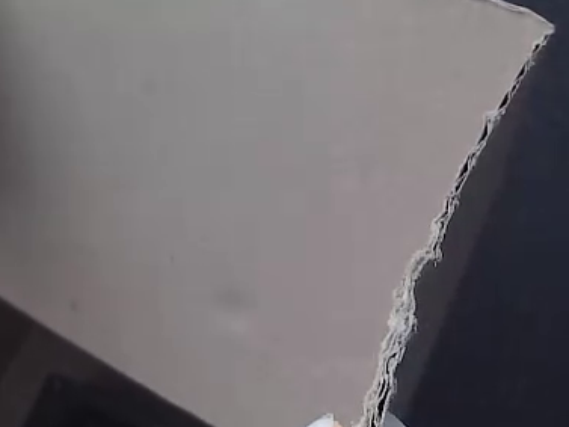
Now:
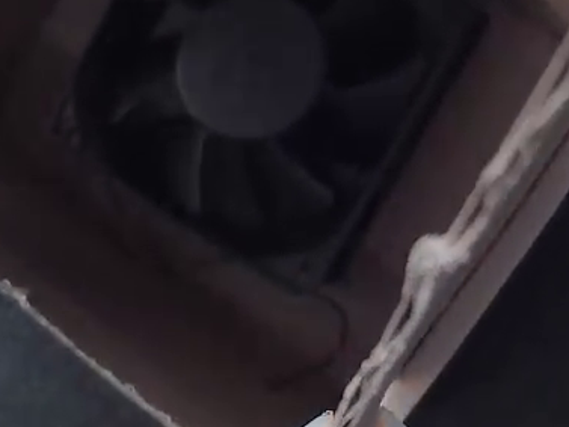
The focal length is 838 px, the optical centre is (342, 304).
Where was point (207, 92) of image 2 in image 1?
out of view
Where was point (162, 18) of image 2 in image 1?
out of view
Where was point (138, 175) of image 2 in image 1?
out of view
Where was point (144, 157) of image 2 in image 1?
out of view
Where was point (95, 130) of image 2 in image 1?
out of view
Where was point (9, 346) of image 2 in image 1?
out of view
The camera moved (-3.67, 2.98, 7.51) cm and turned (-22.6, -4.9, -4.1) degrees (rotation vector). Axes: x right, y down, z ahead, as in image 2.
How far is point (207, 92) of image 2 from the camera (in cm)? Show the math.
Same point in image 1: out of view, so can't triangulate
Estimated depth ~ 21.2 cm
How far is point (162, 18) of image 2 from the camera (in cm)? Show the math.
Same point in image 1: out of view, so can't triangulate
Estimated depth ~ 21.7 cm
